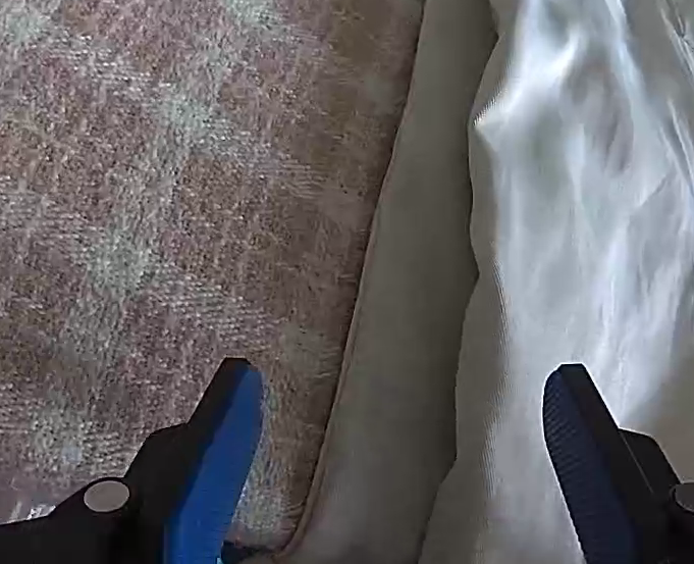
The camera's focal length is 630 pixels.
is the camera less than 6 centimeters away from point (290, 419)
no
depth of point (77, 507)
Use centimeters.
7.8
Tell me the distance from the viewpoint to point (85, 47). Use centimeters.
13.6
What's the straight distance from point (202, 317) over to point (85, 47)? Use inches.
2.8
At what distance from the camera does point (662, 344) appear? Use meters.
0.220
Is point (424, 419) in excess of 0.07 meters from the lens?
yes
